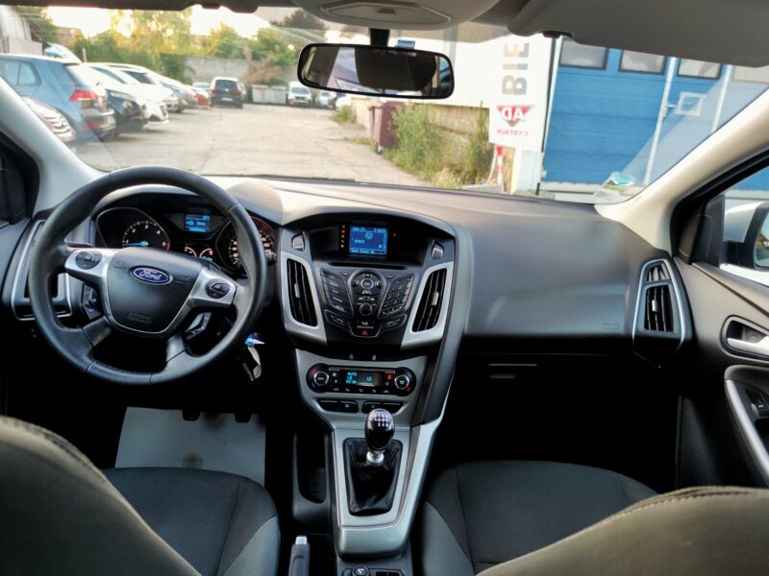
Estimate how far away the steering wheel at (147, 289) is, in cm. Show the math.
Edges: (27, 276), (267, 276)
Actual size: about 41.1 cm
Apparent size = 267 - 27 = 240 px
Focal length: about 530 px
Distance from the camera = focal length * actual size / apparent size = 530 * 41.1 / 240 = 90.8 cm
